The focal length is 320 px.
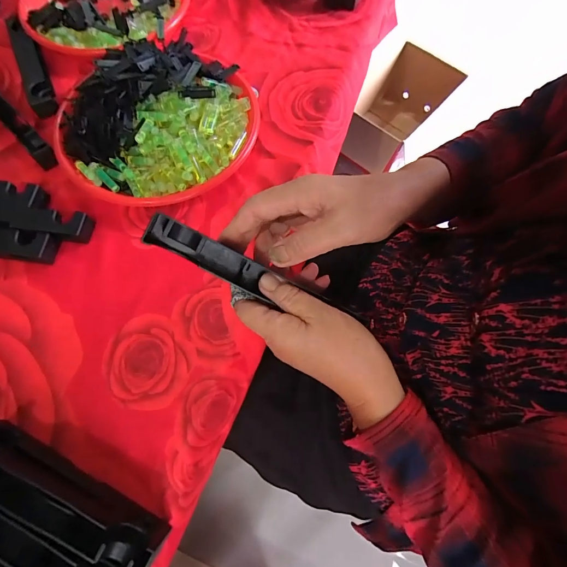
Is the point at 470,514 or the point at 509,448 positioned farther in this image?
the point at 470,514

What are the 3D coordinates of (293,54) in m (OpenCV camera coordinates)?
(0.016, -0.354, 0.499)

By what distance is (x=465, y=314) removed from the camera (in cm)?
27.9

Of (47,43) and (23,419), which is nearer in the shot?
(23,419)

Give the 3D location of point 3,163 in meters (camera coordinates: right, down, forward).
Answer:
(-0.364, -0.156, 0.420)

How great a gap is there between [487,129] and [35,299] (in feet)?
1.642

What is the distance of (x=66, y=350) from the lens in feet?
1.128

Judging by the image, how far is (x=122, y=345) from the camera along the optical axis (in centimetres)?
34.4

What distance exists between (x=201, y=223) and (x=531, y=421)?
1.143ft

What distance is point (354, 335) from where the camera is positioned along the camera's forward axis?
238 mm

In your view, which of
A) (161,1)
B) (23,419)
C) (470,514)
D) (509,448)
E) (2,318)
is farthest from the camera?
(161,1)

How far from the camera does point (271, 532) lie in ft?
2.391

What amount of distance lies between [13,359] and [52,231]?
14.2 centimetres

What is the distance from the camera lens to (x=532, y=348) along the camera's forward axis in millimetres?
206

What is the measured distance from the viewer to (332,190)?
234mm

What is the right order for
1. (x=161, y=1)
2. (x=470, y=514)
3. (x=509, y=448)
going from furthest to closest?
(x=161, y=1) > (x=470, y=514) > (x=509, y=448)

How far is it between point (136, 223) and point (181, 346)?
0.165 meters

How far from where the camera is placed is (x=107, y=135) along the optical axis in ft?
1.241

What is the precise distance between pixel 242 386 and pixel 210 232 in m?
0.184

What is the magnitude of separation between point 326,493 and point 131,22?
2.261ft

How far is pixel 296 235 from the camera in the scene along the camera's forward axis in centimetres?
23.9

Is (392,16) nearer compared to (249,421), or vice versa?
(249,421)

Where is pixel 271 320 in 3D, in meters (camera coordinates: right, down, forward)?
(-0.009, 0.029, 0.247)
